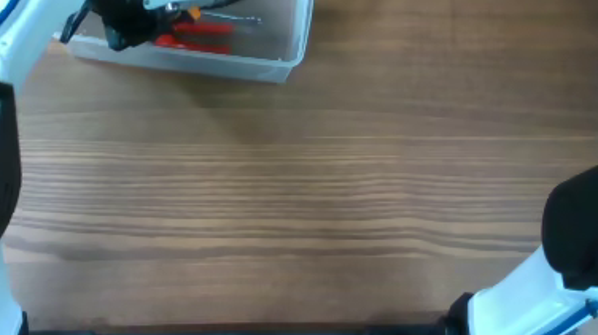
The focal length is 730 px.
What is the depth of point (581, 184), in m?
0.481
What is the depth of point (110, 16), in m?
0.774
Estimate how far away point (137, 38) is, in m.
0.786
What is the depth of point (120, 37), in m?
0.796
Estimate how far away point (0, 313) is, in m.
0.647
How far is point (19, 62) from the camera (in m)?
0.534
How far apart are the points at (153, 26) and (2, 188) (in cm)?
32.2
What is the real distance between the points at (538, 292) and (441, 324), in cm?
17.5
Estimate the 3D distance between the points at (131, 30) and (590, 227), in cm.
48.7
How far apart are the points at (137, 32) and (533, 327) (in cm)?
47.0
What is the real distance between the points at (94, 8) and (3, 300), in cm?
30.0
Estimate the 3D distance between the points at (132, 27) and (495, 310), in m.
0.452
